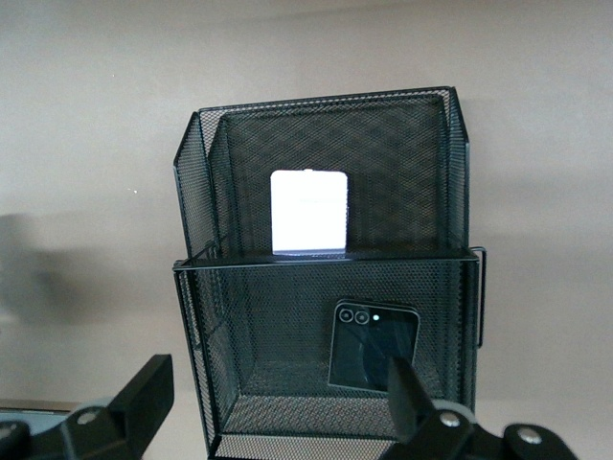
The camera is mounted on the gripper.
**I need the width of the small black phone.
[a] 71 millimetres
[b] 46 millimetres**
a

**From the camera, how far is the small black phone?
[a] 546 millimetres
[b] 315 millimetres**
b

